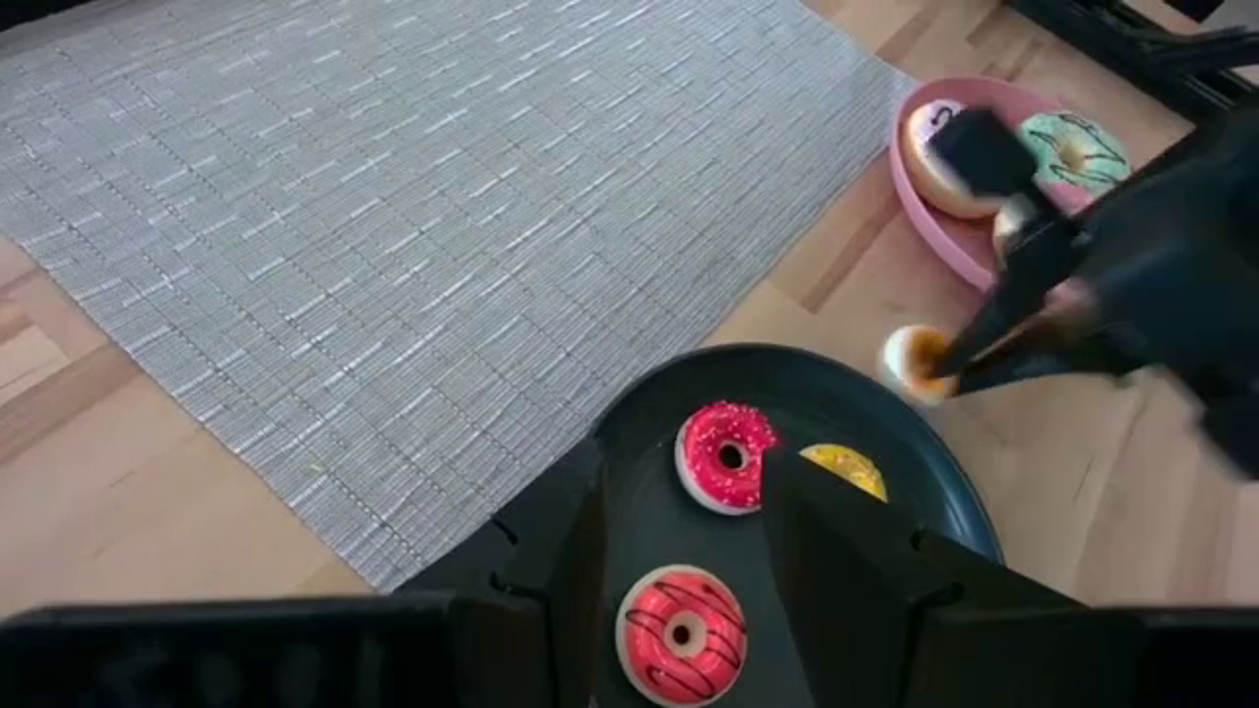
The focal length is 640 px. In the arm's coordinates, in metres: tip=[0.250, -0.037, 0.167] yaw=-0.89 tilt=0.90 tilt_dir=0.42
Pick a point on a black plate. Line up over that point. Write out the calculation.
Black plate: pixel (823, 404)
Where the gripper would land: (528, 611)
Error right in the image ≈ 0.141 m
Error up in the image ≈ 0.102 m
Image right, in the arm's axes = (cos(yaw), sin(yaw)) = (cos(-0.89), sin(-0.89)) = (0.629, -0.777)
Image up, in the arm's axes = (-sin(yaw), cos(yaw)) = (0.777, 0.629)
Move = error right * image right + error up * image up = 0.141 * (0.629, -0.777) + 0.102 * (0.777, 0.629) = (0.168, -0.045) m
Target = tip + move = (0.250, -0.037) + (0.168, -0.045) = (0.418, -0.082) m
Length of the move = sqrt(0.168^2 + (-0.045)^2) = 0.174 m
Lined up before moving (within 0.02 m)? 0.174 >= 0.02, so no
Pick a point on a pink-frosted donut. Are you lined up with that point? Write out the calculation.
Pink-frosted donut: pixel (679, 616)
Where the gripper would land: (528, 611)
Error right in the image ≈ 0.057 m
Error up in the image ≈ -0.003 m
Image right, in the arm's axes = (cos(yaw), sin(yaw)) = (cos(-0.89), sin(-0.89)) = (0.629, -0.777)
Image up, in the arm's axes = (-sin(yaw), cos(yaw)) = (0.777, 0.629)
Move = error right * image right + error up * image up = 0.057 * (0.629, -0.777) + (-0.003) * (0.777, 0.629) = (0.034, -0.046) m
Target = tip + move = (0.250, -0.037) + (0.034, -0.046) = (0.284, -0.083) m
Length of the move = sqrt(0.034^2 + (-0.046)^2) = 0.057 m
Lined up (within 0.02 m)? 0.057 >= 0.02, so no
